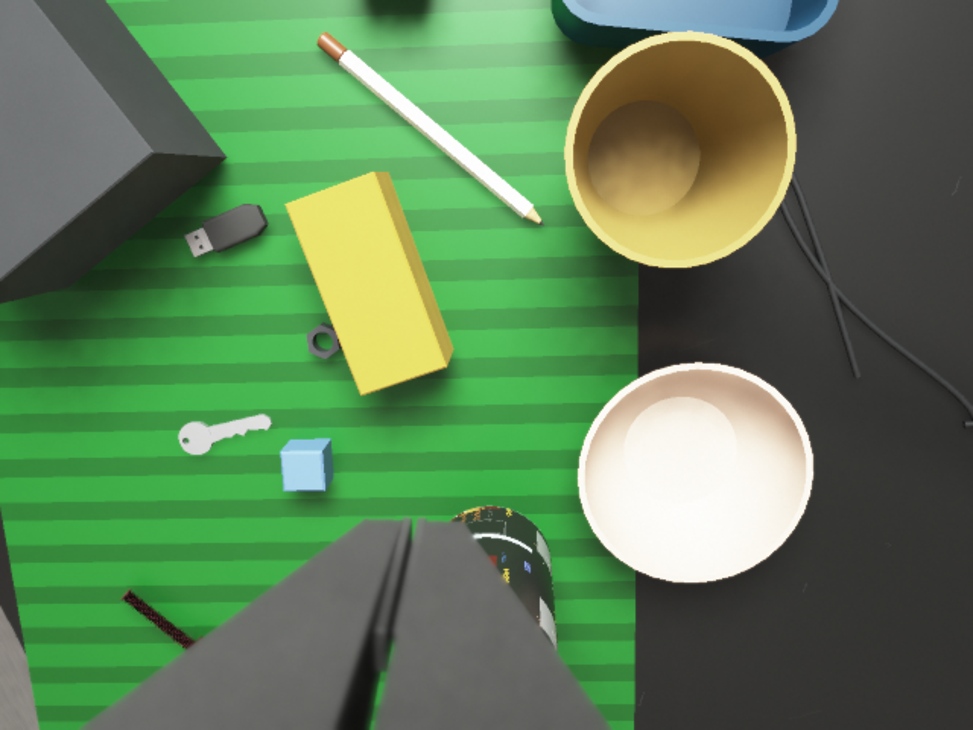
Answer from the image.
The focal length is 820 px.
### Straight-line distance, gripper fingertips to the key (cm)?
36.5

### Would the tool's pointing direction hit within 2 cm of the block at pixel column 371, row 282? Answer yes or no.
no

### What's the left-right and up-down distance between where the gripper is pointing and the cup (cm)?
right 9.8 / up 3.8

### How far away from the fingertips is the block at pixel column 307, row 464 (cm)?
33.1

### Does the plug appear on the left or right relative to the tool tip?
left

